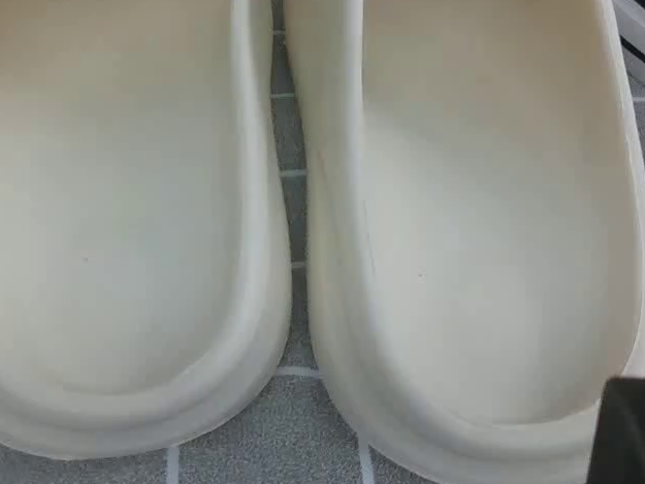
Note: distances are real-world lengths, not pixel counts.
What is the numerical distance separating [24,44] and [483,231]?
159 mm

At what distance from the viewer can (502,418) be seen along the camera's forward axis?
0.730 feet

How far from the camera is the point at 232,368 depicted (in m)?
0.220

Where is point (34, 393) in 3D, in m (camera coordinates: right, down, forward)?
(-0.065, 0.034, 0.211)

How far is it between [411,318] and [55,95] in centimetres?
13.6

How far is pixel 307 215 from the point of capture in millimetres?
275

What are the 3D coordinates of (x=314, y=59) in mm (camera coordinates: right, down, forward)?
(-3, -59, 297)

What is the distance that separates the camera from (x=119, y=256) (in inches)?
10.03

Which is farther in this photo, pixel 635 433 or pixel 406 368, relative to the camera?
pixel 406 368

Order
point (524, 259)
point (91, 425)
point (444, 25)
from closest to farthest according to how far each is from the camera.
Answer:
point (91, 425)
point (524, 259)
point (444, 25)

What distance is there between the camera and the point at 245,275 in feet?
0.764

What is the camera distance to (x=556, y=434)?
211mm

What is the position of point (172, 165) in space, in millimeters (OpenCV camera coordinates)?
(-45, -23, 278)

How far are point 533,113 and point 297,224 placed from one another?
0.084 m

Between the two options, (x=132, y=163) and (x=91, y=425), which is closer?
(x=91, y=425)

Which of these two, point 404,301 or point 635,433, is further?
point 404,301

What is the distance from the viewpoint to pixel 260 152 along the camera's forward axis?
25.9 centimetres

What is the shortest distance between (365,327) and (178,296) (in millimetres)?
55

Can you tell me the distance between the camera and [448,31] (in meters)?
0.332

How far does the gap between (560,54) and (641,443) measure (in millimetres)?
217

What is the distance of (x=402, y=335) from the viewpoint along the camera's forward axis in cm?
23.5

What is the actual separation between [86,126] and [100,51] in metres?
0.035

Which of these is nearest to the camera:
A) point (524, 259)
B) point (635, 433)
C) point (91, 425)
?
point (635, 433)
